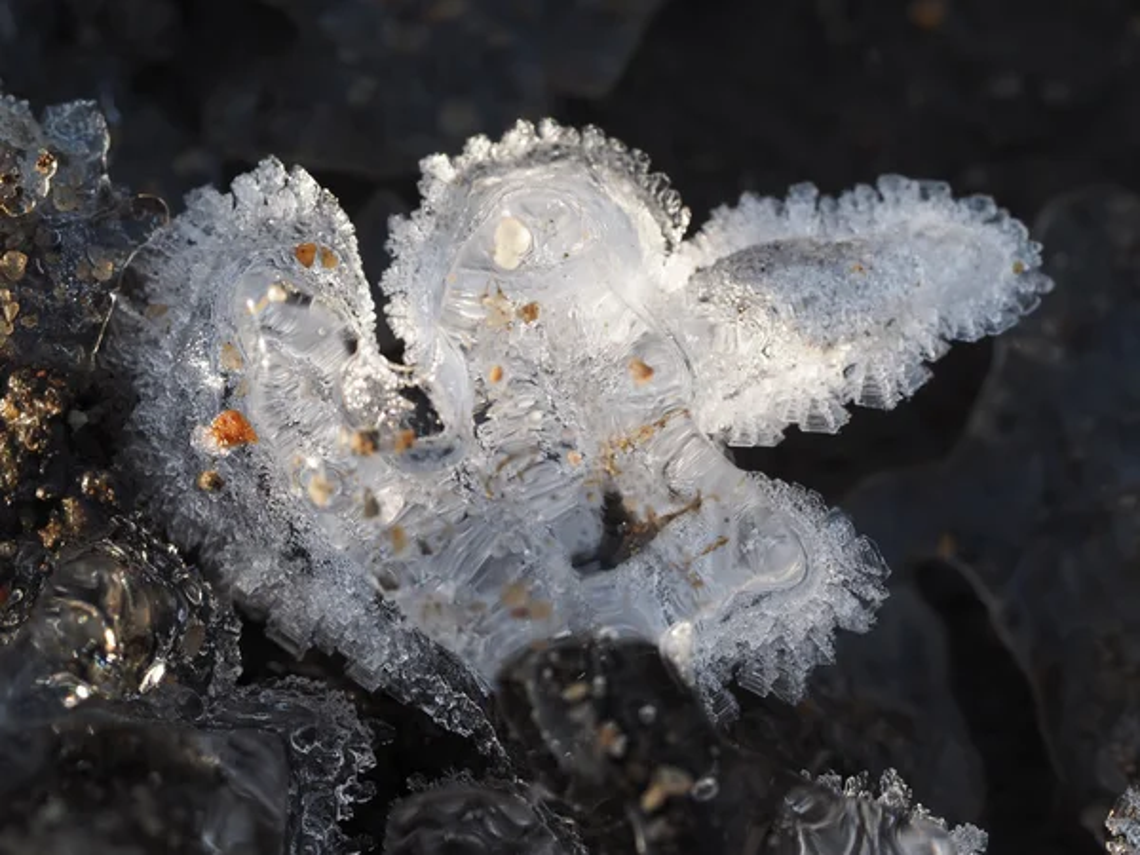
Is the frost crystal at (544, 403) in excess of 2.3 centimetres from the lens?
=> Yes
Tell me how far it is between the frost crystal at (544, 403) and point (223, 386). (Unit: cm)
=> 0.7 centimetres
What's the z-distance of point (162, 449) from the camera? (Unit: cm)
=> 4.0 centimetres
